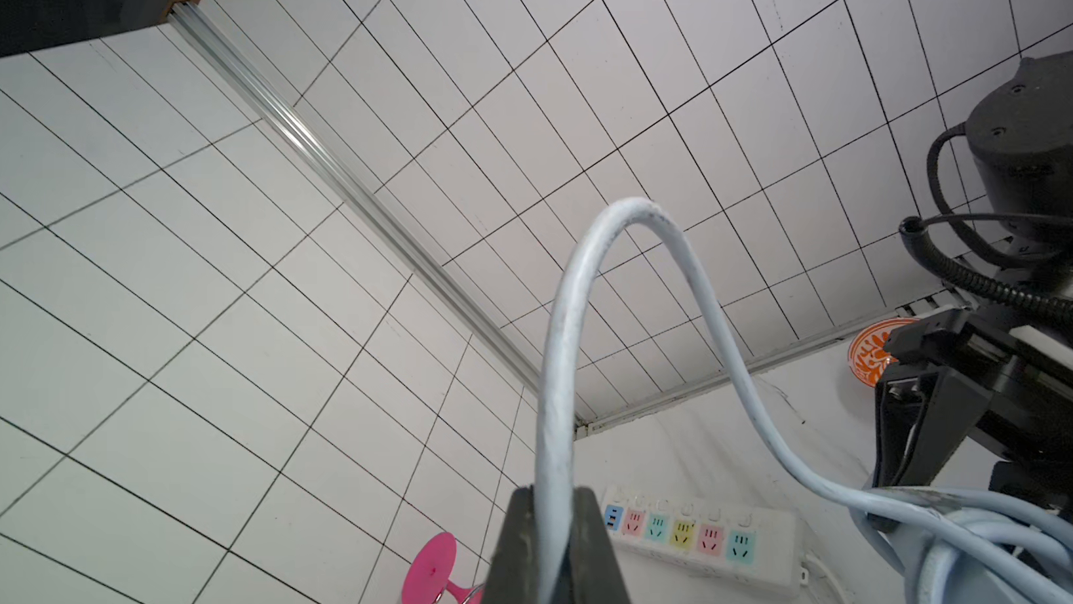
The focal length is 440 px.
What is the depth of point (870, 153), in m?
0.581
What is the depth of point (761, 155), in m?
0.601
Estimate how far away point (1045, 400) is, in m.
0.203
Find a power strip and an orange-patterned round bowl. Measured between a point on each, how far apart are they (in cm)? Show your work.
Power strip: at (729, 540), depth ≈ 55.2 cm
Orange-patterned round bowl: at (869, 359), depth ≈ 58.7 cm
Difference across the image ≈ 28.5 cm
Depth difference = 58.7 - 55.2 = 3.5 cm
Distance = √(difference across the image² + depth difference²) = √(28.5² + 3.5²) = 28.7 cm
